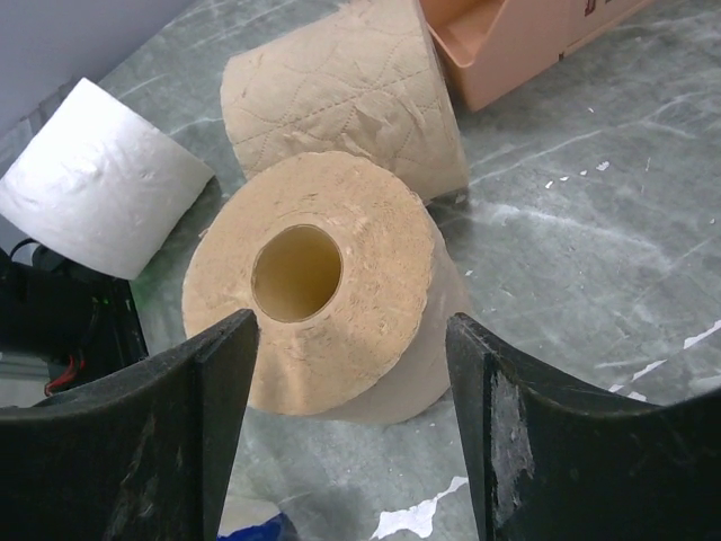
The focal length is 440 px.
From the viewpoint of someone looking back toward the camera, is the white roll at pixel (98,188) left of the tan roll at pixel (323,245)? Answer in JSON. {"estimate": "no"}
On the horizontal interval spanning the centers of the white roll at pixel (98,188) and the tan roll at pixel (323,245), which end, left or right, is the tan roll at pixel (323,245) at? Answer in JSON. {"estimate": "right"}
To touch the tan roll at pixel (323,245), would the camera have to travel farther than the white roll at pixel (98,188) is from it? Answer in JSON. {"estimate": "no"}
